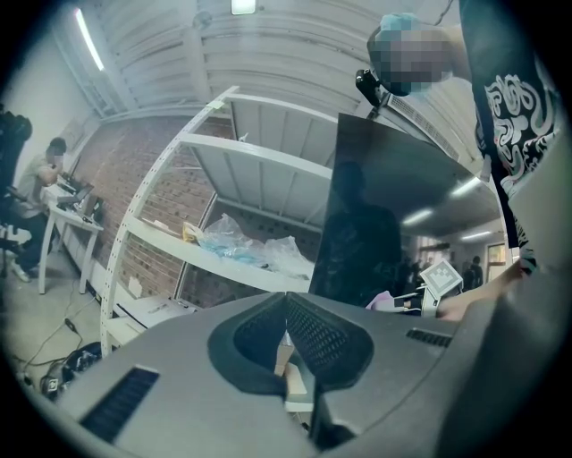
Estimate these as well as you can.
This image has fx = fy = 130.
Compare the depth of the spot at pixel [384, 118] and the screen @ [375, 224]. Which is farther? Answer 'None' if you can't see it.
It would be the spot at pixel [384, 118].

the spot at pixel [346, 235] further from lens than the spot at pixel [281, 231]
(Y/N)
N.

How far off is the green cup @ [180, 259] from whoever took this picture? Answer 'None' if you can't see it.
None

